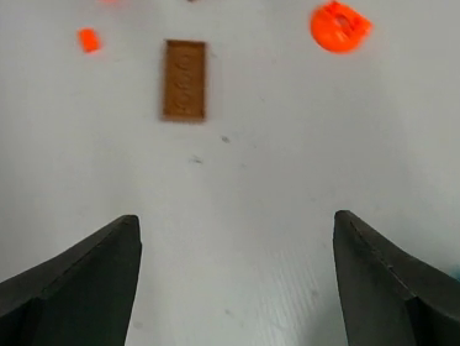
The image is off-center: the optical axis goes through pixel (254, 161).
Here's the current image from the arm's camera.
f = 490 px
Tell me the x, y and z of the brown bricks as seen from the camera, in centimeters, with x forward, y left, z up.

(36.9, 5.3, 6.2)

